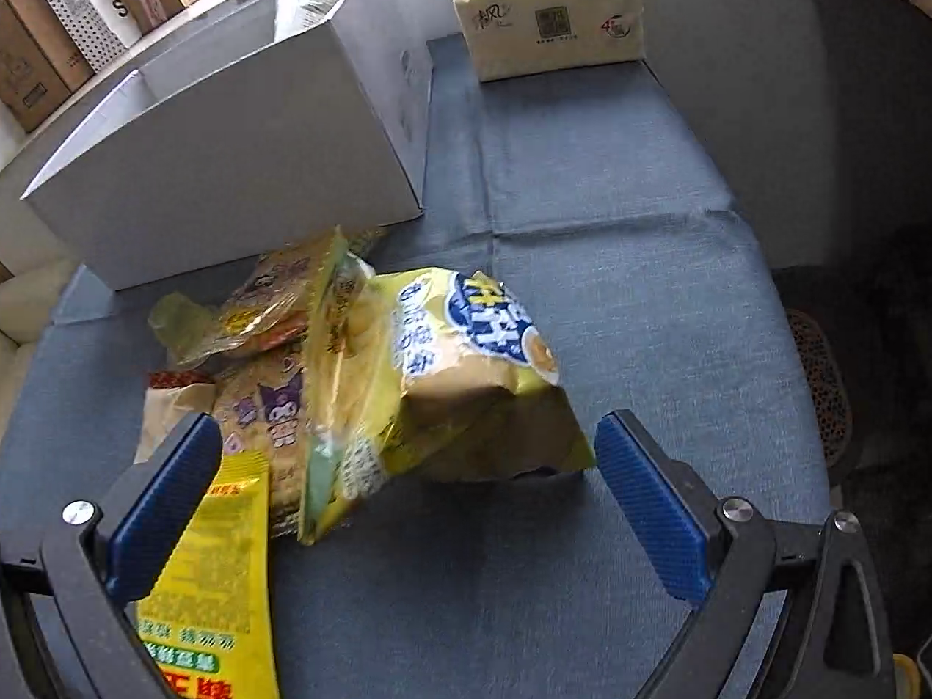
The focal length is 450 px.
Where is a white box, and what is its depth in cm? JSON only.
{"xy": [242, 144], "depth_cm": 21.4}
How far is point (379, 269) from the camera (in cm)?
23.7
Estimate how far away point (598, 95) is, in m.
0.266
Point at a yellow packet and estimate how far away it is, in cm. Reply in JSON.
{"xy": [430, 369], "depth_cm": 12.0}
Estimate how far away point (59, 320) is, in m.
0.355
